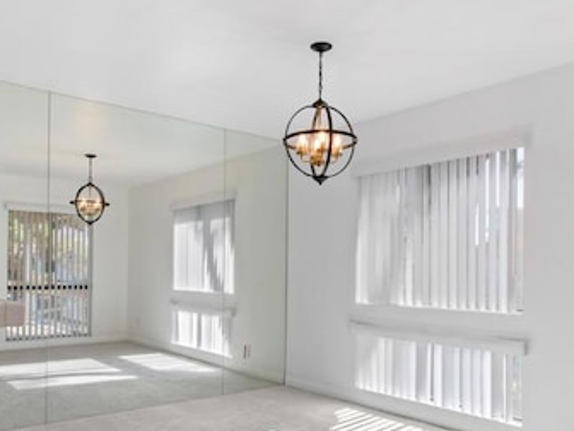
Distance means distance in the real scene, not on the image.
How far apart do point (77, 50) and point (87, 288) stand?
74.0 inches

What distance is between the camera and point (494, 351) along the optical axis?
4062 millimetres

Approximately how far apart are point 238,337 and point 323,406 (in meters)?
1.06

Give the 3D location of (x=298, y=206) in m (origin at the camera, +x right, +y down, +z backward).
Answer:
(0.11, -0.09, -5.87)

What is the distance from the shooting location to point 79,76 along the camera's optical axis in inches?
162

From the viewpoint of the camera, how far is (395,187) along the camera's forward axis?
496 centimetres

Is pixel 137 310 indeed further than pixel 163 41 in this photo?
Yes

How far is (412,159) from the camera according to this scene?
4717mm

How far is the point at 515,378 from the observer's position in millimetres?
4025

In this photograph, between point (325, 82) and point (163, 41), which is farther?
point (325, 82)

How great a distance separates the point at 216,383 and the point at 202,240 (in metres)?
1.34

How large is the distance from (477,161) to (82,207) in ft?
10.1

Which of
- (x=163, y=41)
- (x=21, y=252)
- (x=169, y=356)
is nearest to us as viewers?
(x=163, y=41)

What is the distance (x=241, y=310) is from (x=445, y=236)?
6.79 ft

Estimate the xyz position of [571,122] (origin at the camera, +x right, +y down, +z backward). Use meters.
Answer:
(1.85, -0.60, -3.79)

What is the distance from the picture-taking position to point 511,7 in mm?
3038

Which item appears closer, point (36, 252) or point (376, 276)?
point (36, 252)

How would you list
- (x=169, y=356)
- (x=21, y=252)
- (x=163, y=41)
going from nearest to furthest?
1. (x=163, y=41)
2. (x=21, y=252)
3. (x=169, y=356)

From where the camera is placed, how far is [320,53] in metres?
3.64

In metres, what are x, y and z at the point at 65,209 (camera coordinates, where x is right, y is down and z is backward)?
(-1.72, -0.04, -4.43)

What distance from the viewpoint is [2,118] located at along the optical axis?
166 inches

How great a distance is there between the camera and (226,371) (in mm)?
5338

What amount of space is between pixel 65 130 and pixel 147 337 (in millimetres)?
1842
